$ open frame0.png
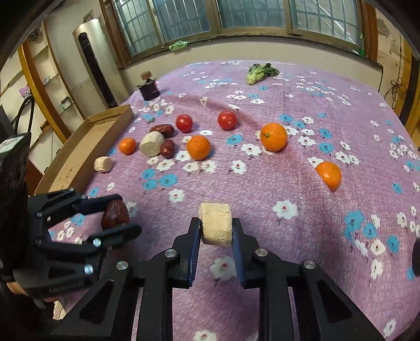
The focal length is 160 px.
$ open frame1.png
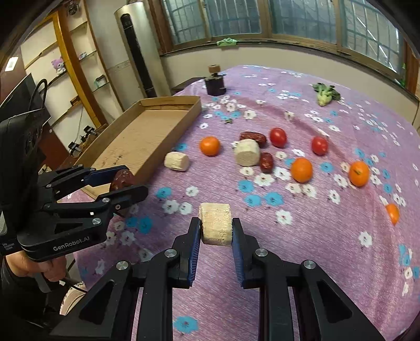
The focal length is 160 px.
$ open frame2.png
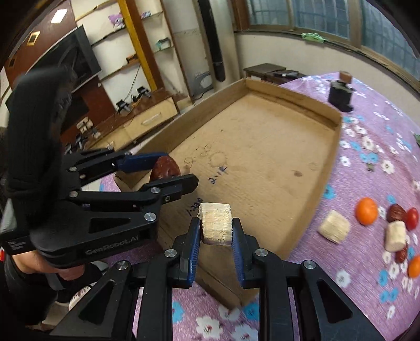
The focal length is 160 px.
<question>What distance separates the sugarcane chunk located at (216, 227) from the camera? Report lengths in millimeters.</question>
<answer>105 mm.</answer>
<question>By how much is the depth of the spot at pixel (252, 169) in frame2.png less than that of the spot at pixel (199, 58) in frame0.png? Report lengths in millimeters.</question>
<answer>960 mm.</answer>
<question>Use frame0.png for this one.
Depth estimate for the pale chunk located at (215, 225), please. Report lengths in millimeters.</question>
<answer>105 mm.</answer>
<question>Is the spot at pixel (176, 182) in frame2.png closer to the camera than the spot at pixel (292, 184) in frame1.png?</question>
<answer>Yes.</answer>
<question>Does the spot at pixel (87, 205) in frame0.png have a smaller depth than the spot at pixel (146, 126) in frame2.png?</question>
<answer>Yes.</answer>
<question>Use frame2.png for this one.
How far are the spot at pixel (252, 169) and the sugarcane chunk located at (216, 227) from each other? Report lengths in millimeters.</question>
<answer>110 mm.</answer>
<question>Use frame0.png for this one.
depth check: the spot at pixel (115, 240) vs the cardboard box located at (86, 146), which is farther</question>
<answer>The cardboard box located at (86, 146).</answer>
